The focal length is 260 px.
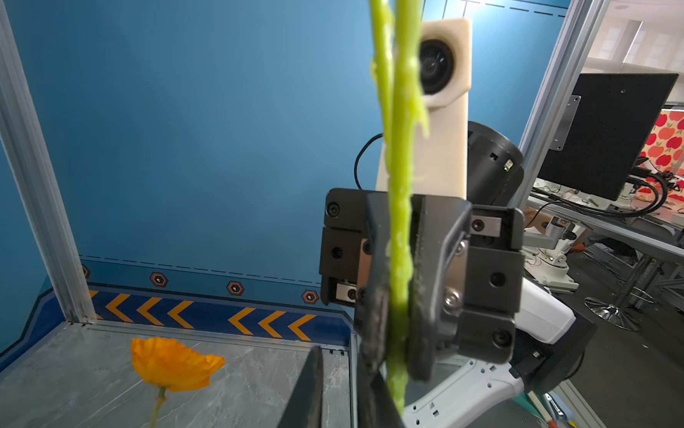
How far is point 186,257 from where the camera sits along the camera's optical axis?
0.64 meters

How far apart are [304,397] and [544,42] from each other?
2.085ft

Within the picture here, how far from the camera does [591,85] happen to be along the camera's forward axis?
550mm

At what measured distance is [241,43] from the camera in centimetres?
46.8

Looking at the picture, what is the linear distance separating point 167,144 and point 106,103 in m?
0.13

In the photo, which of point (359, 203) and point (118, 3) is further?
point (118, 3)

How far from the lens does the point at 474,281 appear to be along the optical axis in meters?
0.13

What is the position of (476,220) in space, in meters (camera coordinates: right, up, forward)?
(0.069, -0.003, 0.133)

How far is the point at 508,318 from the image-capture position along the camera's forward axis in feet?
0.39

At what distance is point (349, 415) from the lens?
21.51 inches

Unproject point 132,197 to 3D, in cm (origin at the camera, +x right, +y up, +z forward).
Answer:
(-47.8, 3.5, 58.5)

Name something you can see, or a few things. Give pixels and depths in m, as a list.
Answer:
- stem [398, 265]: 0.057 m

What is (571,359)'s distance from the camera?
328mm

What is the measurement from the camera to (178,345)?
0.566ft

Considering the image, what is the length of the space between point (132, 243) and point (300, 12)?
62.0 cm

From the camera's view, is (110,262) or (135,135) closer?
(135,135)

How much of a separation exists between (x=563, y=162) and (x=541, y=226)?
0.21m

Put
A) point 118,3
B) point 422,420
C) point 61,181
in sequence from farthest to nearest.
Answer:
point 61,181
point 118,3
point 422,420
